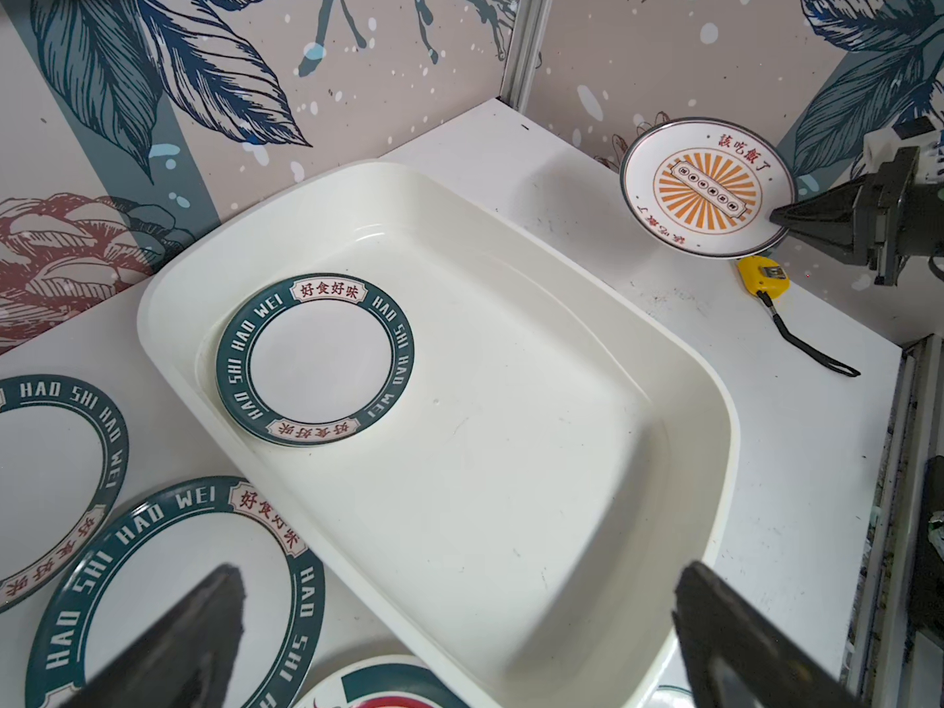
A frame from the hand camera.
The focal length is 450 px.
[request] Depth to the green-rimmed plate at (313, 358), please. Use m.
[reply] About 0.431 meters.
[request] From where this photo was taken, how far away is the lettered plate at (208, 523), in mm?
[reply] About 347 millimeters.
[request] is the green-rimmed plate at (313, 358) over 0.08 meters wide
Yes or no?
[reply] Yes.
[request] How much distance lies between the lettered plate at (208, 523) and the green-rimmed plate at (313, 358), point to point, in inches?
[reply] About 6.0 inches.
